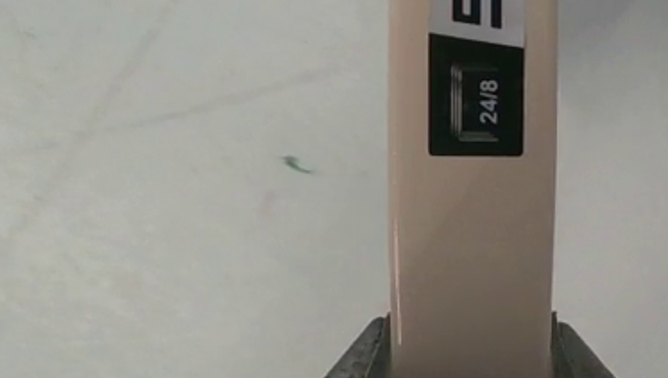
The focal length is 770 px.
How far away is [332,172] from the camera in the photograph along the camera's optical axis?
0.972 feet

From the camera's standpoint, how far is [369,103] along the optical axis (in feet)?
0.95

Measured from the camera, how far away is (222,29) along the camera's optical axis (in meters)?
0.29

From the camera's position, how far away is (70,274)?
0.32 meters

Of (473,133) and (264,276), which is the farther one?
(264,276)

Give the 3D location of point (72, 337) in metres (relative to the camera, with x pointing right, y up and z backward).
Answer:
(-0.100, -0.059, -0.321)

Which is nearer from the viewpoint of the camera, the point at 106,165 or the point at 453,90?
the point at 453,90

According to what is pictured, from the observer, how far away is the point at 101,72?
0.30 m

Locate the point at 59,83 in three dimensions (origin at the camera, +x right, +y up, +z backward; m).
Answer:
(-0.096, 0.037, -0.304)

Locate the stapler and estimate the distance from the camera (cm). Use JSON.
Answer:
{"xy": [473, 140], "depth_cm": 10.6}

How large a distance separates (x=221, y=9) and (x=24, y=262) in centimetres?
12.3

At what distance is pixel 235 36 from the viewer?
0.29 meters

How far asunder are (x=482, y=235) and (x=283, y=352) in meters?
0.22

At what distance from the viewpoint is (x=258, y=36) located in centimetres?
29.2

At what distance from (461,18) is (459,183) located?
0.89 inches

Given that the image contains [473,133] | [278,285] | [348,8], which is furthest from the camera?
[278,285]

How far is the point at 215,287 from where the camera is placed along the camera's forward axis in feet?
1.02

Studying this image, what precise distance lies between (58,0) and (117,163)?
60mm
